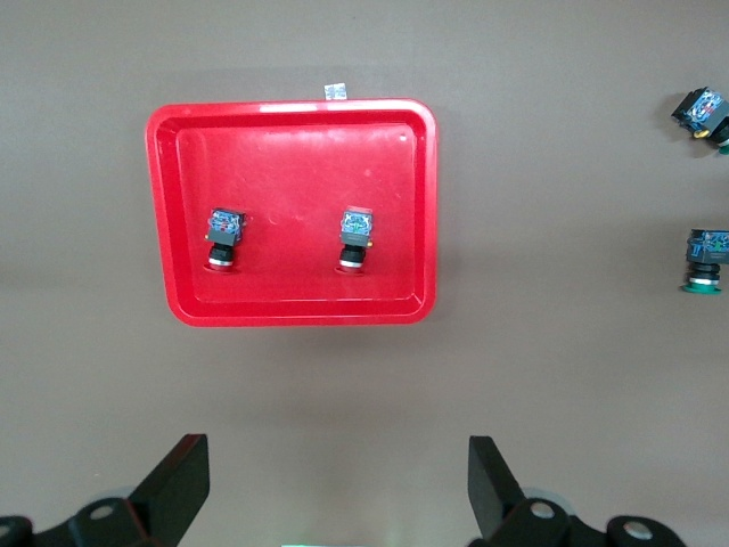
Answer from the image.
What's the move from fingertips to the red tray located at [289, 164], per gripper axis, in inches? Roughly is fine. 3 left / 7 up / 15 forward
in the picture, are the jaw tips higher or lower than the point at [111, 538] higher
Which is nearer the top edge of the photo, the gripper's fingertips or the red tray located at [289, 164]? the red tray located at [289, 164]
